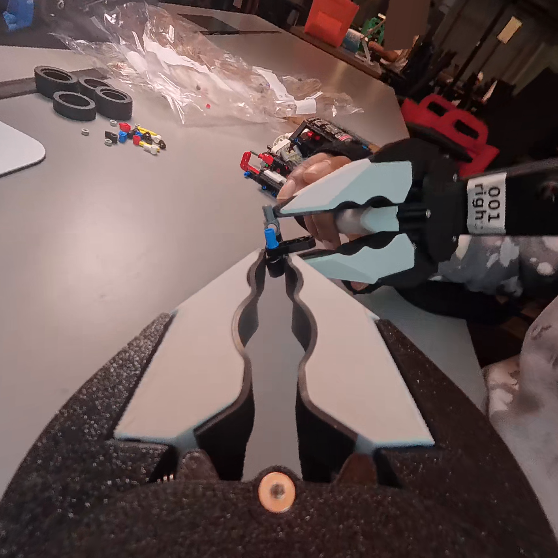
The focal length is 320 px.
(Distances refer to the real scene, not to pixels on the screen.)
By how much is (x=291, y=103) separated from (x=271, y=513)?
60.5cm

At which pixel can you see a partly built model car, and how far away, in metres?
[297, 150], 0.471 metres

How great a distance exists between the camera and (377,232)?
208 millimetres

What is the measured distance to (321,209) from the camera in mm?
161

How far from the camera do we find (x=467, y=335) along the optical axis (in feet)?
1.184

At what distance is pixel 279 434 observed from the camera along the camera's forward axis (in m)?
0.203

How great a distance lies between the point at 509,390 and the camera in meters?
0.302

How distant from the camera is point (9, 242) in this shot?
0.229m

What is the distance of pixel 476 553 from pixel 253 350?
204mm

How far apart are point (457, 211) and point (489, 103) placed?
4987 millimetres

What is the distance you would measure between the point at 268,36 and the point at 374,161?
4.410 ft

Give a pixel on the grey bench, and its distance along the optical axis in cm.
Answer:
(20,277), 21.3 cm

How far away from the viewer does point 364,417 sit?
2.64 inches

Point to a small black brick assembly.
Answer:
(281, 250)

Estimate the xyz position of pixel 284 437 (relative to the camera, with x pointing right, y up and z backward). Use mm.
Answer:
(4, -103, -203)

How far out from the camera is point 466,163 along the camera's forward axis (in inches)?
42.58

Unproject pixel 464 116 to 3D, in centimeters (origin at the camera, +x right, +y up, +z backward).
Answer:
(60.9, 53.2, -106.1)
